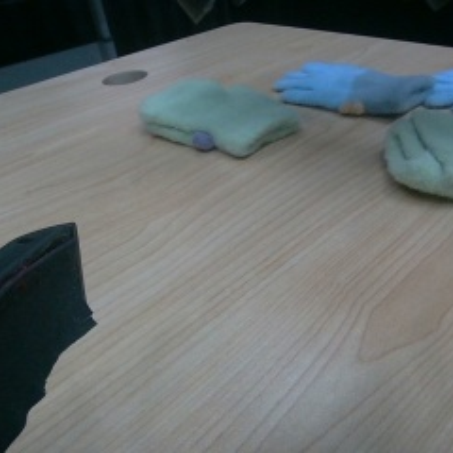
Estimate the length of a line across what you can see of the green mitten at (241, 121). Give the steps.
Real size ~ 11.6 cm
Edges: (143, 105), (295, 130)
Apparent size = sqrt((295 - 143)**2 + (130 - 105)**2) = 154 px
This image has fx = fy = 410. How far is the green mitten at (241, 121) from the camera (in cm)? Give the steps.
Depth = focal length * real size / apparent size = 410 * 11.6 / 154 = 30.9 cm
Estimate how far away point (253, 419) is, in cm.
13.1
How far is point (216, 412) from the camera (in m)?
0.135
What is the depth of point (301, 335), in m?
0.156
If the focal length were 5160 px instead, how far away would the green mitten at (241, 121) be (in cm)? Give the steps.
Depth = focal length * real size / apparent size = 5160 * 11.6 / 154 = 388.7 cm
